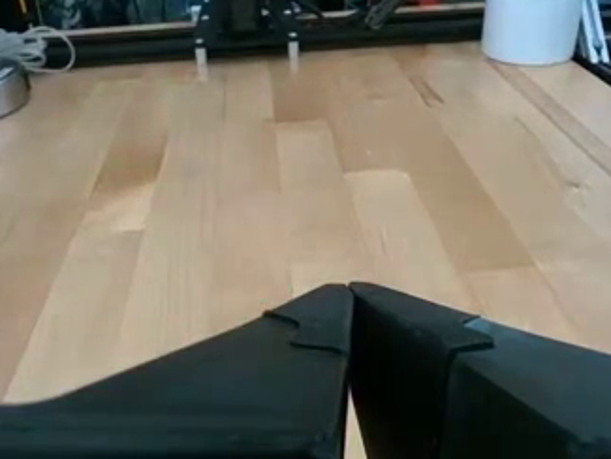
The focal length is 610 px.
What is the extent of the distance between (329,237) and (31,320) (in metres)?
0.185

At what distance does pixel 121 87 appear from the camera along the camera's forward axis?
63.3cm

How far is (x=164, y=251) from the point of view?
385mm

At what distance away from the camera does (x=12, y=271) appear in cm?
36.5

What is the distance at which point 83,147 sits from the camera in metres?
0.507

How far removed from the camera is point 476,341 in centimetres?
6.8

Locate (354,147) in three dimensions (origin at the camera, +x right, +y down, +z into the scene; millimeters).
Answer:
(40, -69, 510)

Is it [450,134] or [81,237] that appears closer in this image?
[81,237]

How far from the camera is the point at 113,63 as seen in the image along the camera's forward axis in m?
0.713

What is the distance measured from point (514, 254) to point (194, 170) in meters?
0.242

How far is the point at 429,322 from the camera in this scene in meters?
0.076

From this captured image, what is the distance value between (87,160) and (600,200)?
39.2 cm

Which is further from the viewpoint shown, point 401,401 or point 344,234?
point 344,234

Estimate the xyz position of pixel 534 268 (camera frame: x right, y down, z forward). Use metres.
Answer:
(0.138, 0.023, 0.372)

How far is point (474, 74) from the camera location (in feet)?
2.207

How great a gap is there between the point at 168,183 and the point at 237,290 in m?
0.137

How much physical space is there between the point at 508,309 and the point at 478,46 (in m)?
0.513

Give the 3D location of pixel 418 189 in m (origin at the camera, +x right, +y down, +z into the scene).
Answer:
(0.083, -0.030, 0.452)

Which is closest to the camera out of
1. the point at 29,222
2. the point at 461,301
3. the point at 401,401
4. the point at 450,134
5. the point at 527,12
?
the point at 401,401

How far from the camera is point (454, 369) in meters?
0.063

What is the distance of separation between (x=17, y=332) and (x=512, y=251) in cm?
29.4

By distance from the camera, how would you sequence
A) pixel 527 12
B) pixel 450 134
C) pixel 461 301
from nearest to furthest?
pixel 461 301 → pixel 450 134 → pixel 527 12

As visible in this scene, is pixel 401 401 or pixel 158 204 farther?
pixel 158 204
